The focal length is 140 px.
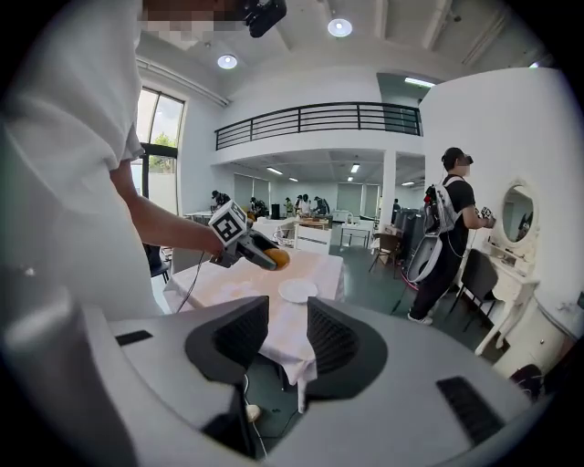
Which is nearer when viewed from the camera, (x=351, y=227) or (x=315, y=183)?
(x=351, y=227)

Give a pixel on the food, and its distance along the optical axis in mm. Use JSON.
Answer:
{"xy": [278, 258], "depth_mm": 359}

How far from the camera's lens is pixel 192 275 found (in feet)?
1.875

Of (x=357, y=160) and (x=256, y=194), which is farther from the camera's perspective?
(x=256, y=194)

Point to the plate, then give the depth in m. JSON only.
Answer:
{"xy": [298, 291], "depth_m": 0.514}

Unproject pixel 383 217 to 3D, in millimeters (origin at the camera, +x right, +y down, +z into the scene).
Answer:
(2080, -301, 2772)

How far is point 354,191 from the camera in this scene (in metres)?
5.703

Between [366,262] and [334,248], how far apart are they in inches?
36.02

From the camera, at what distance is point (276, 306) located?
0.444m

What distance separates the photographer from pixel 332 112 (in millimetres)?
2824

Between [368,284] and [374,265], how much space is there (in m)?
0.666

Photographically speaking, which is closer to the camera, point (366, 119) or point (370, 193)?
point (366, 119)

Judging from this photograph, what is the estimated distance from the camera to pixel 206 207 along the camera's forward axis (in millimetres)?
4347

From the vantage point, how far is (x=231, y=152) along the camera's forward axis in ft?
13.066

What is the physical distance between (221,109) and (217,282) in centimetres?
645.4

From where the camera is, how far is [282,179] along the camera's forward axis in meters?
6.341

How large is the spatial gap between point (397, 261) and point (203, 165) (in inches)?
235.08

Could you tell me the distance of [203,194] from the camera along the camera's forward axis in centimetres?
415.2

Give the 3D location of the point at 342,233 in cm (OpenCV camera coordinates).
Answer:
(130.2, 7.9, 339.3)
